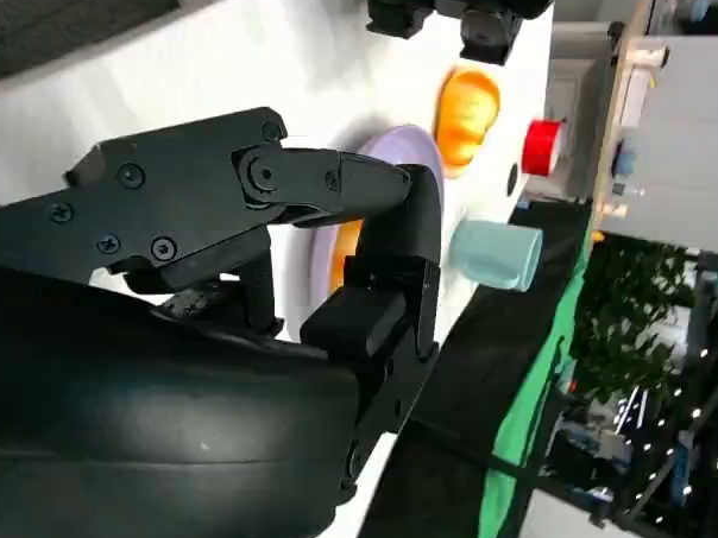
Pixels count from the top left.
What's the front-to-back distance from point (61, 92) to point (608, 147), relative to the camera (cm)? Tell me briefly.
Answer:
Point (608, 147) is 189.4 cm farther back.
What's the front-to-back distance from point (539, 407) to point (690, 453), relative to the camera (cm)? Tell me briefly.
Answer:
Point (690, 453) is 339.4 cm farther back.
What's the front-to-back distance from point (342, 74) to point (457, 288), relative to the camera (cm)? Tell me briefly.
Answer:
Point (457, 288) is 34.5 cm farther back.
